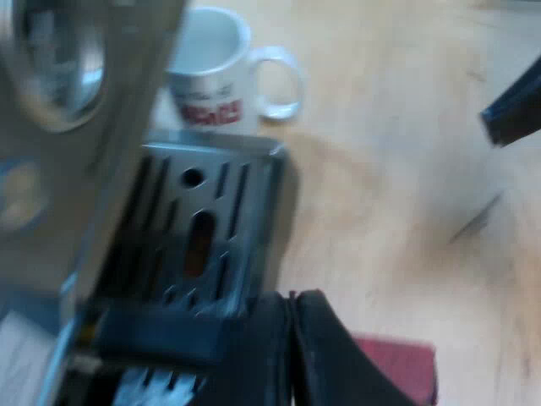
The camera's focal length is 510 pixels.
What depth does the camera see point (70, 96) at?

140mm

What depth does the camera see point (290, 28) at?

553mm

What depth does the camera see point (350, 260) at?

404mm

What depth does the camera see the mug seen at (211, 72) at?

392mm

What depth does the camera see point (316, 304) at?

107mm

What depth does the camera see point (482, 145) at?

452mm

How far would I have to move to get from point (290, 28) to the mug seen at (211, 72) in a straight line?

195mm

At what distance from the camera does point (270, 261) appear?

364mm

